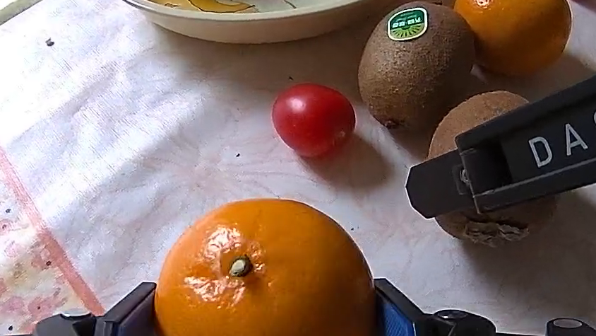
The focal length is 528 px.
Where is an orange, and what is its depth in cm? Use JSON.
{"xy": [263, 304], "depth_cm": 11.7}
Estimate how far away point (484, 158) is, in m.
0.11
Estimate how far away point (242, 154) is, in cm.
22.8
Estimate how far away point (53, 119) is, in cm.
25.3
